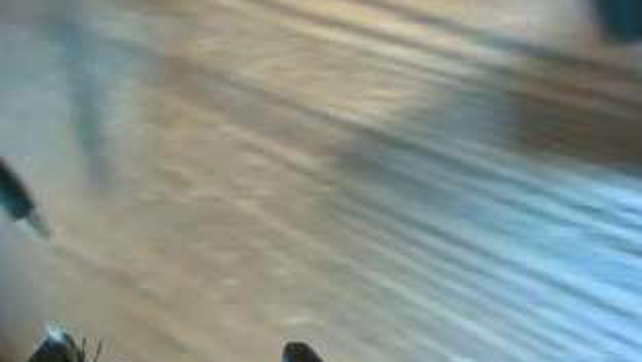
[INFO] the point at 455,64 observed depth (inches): 4.1
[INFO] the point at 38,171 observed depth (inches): 8.9
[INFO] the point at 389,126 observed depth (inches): 4.6
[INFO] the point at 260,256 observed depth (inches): 6.4
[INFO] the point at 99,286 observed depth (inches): 9.4
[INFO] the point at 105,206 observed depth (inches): 8.0
